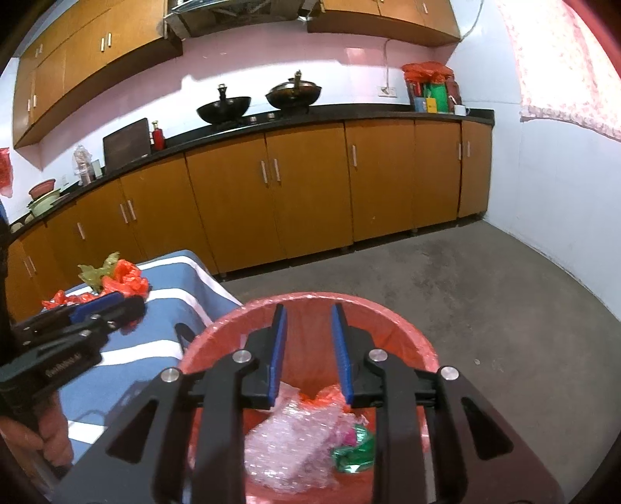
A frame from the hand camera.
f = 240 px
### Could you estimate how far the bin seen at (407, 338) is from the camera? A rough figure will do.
237 mm

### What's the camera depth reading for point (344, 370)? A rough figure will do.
78 mm

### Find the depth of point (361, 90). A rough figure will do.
1397 mm

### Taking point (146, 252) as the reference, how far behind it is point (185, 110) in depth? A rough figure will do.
172 mm

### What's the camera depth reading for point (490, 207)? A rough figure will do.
1377 mm

